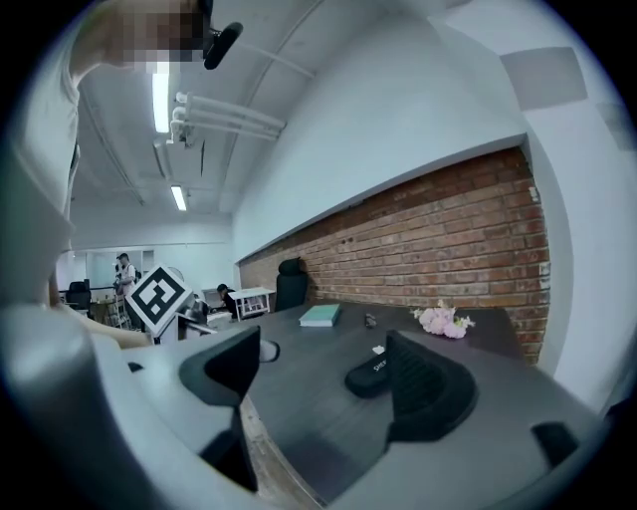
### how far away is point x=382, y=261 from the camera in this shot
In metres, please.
Roughly 0.855 metres.

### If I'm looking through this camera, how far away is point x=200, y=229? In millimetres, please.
About 3636 millimetres.

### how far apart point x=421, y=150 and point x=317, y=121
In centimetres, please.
Best guess: 99.8 centimetres.

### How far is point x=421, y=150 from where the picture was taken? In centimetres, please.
About 52.0 centimetres from the camera.

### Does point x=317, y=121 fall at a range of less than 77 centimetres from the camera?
no

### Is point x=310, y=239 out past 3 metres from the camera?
no

